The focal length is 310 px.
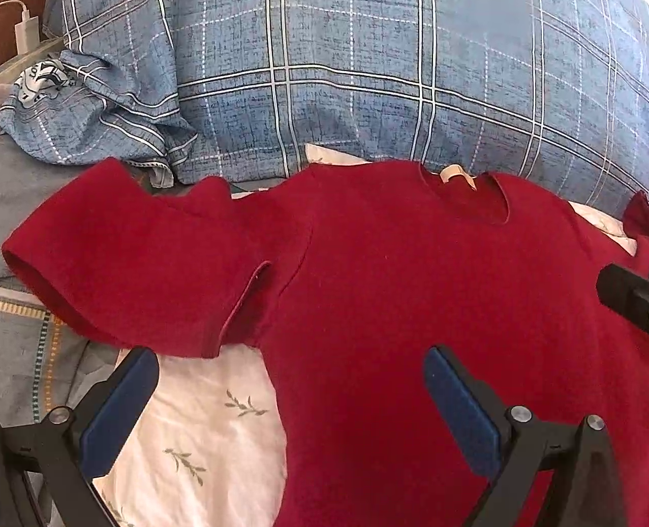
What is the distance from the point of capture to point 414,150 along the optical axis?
301 mm

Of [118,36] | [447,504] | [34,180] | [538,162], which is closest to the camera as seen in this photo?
[447,504]

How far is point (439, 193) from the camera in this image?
26.6 cm

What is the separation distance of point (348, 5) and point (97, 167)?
26.8 cm

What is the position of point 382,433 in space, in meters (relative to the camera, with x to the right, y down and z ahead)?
(0.029, 0.078, 0.128)

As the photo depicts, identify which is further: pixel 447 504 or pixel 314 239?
pixel 314 239

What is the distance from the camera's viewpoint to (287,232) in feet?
0.678

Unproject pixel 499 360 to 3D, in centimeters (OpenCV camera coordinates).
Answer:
(10.3, 5.6, 15.6)

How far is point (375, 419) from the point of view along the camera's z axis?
5.19 inches

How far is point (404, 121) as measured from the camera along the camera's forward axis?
0.280m

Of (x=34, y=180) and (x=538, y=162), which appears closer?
(x=34, y=180)

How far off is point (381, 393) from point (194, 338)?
0.095 meters

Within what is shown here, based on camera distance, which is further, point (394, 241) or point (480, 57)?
point (480, 57)

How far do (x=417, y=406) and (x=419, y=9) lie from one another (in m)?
0.332

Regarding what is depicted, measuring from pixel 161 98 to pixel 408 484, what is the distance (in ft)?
1.113

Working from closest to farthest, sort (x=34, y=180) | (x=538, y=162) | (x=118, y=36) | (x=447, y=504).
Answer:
(x=447, y=504) < (x=34, y=180) < (x=118, y=36) < (x=538, y=162)

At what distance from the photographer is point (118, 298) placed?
0.146m

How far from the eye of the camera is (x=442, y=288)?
7.35 inches

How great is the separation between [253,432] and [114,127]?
275 mm

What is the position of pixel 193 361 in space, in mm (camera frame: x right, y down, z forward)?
(-72, 56, 159)

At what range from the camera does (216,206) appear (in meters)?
0.196

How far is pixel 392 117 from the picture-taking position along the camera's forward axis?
0.278 metres

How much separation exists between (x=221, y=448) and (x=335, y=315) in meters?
0.091
